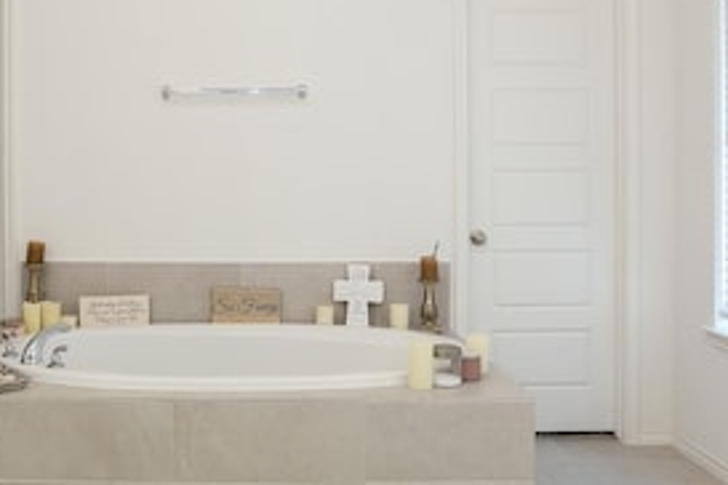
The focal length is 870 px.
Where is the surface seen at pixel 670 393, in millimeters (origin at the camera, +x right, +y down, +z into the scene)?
(1261, 624, 3944)

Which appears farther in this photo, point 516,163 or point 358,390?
point 516,163

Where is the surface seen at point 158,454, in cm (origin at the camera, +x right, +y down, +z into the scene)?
(-61, 62, 253)

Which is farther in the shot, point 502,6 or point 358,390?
point 502,6

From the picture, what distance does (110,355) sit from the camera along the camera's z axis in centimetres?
334

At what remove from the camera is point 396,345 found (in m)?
3.38

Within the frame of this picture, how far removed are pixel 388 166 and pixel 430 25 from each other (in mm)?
613

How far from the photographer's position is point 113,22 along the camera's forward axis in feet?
11.4

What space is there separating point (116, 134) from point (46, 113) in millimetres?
304

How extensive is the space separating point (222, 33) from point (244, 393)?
1647mm

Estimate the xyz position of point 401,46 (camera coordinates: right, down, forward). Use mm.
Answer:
(145, -819, 3655)

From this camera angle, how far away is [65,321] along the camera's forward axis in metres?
3.25

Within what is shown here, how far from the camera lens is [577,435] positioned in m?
3.98

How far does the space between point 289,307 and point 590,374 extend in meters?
1.34

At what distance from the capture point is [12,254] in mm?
3475

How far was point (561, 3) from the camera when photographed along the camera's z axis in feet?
12.5

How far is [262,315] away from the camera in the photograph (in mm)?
3581

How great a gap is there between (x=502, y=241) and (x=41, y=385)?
206 centimetres

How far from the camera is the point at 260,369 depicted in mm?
3455

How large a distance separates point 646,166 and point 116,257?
2.25 metres

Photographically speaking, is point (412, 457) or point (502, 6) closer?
point (412, 457)
